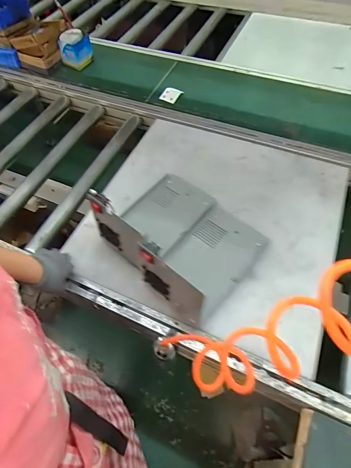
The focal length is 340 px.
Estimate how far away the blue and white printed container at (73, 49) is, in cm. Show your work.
Edge pixels: (76, 28), (76, 70)
Physical size ≈ 15.9 cm
Size in the image = 70 − 28 = 42 px
Depth = focal length × physical size / size in the image = 340 × 15.9 / 42 = 128.7 cm
